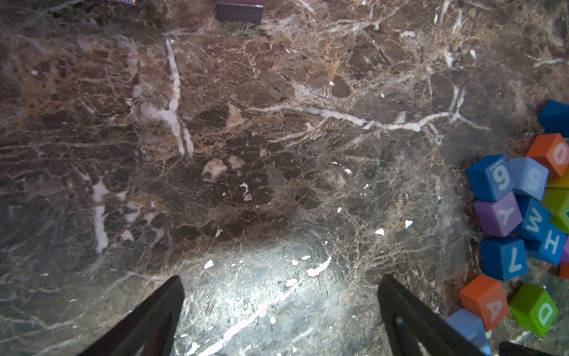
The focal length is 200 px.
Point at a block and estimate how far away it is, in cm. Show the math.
Location: (483, 295)
Edges: (472, 313), (502, 287)
Apparent size = √((502 - 472)² + (313 - 287)²) = 40 px
Real size ≈ 3.3 cm
Distance = focal length · real size / apparent size = 200 · 3.3 / 40 = 16.5 cm
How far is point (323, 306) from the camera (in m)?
0.149
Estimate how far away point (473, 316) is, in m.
0.168
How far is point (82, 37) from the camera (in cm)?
11.7
